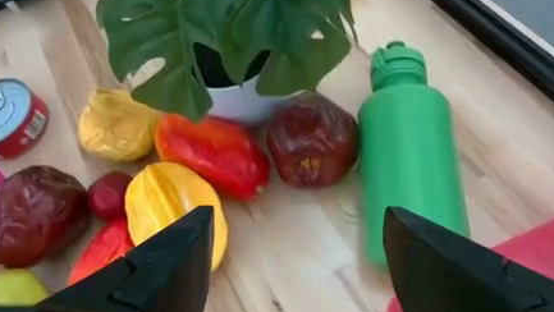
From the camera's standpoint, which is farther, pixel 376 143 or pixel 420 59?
pixel 420 59

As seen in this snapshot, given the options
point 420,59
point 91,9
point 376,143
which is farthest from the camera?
point 91,9

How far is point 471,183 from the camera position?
1.171 feet

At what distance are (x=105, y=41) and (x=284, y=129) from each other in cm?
29.1

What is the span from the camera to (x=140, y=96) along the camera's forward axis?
25.4 centimetres

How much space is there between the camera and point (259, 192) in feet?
1.151

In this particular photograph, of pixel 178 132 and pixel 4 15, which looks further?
pixel 4 15

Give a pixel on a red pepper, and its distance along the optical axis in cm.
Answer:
(213, 155), 34.5 cm

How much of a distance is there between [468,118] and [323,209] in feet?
0.518

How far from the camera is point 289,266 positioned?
34.4cm

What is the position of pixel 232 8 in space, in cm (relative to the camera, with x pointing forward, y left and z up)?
(21.7, 2.4, 7.7)

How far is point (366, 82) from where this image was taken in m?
0.416

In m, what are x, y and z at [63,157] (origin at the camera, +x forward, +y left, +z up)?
(0.423, 0.222, -0.002)

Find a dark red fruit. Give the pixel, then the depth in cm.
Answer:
(307, 140), 32.6 cm

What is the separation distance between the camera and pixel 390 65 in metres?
0.352

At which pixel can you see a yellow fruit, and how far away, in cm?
(174,203), 32.1 cm

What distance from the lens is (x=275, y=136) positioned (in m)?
0.337

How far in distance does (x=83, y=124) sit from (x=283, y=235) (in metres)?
0.207

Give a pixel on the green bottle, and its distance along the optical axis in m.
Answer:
[411, 156], 0.309 m

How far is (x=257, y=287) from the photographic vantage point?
340mm

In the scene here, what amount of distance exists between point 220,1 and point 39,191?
23.1 centimetres
